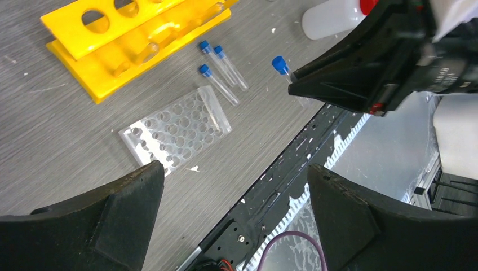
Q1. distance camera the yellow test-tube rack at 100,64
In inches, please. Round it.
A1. 11

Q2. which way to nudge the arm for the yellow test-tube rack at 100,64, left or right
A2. left

